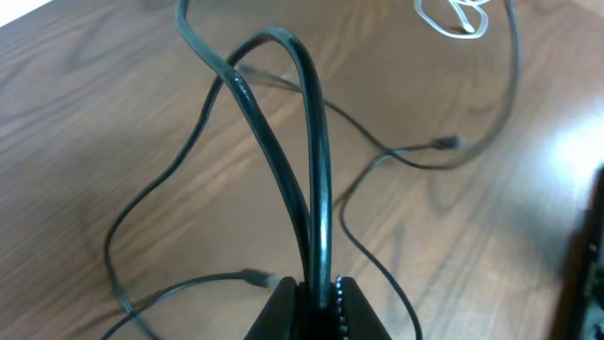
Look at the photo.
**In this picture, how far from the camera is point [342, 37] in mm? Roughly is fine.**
Approx. 519 millimeters.

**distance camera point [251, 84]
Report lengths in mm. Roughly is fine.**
Approx. 455 millimeters.

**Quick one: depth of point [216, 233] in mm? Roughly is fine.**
Approx. 360 millimeters.

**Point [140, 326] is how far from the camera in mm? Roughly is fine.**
Approx. 312 millimeters.

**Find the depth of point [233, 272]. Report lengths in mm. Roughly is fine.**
Approx. 343 millimeters.

